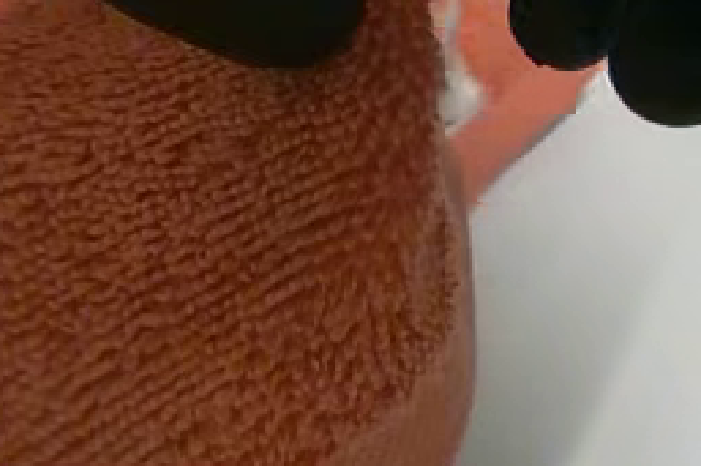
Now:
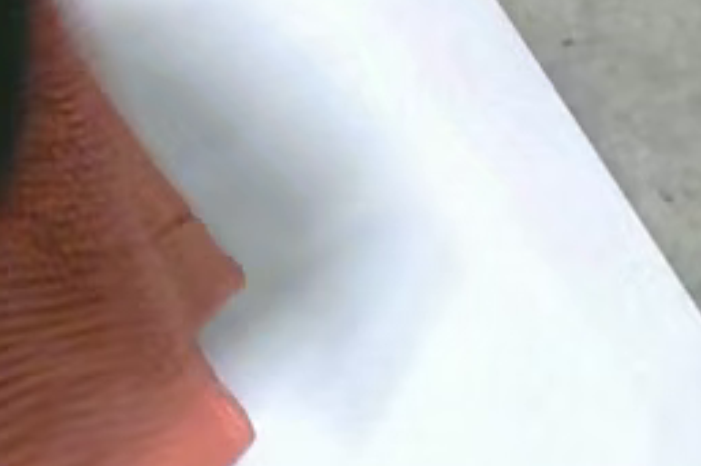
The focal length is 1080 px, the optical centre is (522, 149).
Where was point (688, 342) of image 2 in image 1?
out of view
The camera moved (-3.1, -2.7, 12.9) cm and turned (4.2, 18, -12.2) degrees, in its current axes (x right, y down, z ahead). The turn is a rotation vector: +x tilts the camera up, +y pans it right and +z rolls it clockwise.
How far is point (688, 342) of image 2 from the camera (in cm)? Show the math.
Same point in image 1: out of view, so can't triangulate
Depth ~ 52.0 cm
